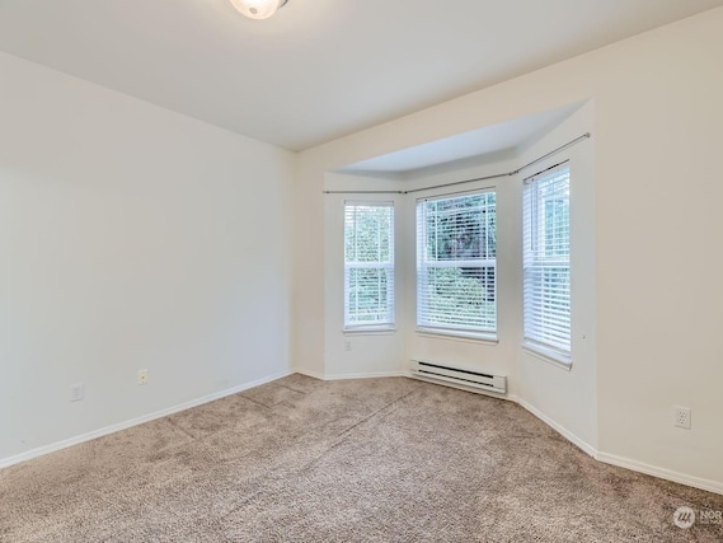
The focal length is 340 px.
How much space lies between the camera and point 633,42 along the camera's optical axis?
1.95m

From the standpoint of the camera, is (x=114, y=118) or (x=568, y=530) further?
(x=114, y=118)

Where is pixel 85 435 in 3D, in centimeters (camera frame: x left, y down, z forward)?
(197, 118, 251)

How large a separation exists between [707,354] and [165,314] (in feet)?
12.2

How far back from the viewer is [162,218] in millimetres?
2945

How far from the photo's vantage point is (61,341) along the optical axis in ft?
7.97

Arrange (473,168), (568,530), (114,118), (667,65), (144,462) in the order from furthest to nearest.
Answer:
(473,168) > (114,118) > (144,462) > (667,65) > (568,530)

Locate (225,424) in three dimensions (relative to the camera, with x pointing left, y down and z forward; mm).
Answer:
(1075, 1213, 2739)

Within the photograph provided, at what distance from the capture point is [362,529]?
5.19ft

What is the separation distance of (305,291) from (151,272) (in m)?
1.55

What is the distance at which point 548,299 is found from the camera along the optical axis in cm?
268

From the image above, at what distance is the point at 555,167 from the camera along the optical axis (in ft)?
8.15

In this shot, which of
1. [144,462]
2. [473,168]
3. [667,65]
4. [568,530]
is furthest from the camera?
[473,168]

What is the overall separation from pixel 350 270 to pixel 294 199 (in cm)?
110

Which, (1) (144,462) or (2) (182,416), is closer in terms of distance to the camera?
(1) (144,462)

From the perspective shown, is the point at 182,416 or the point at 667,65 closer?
the point at 667,65

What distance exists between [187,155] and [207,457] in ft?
8.10

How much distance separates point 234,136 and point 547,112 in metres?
2.82

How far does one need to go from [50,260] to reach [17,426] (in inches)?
42.6

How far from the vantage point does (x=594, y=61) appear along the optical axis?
2.08m

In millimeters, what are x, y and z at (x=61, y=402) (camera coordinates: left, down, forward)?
(2067, 904, 2423)

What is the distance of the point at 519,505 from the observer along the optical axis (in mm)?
1702

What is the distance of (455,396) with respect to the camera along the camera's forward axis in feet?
10.5
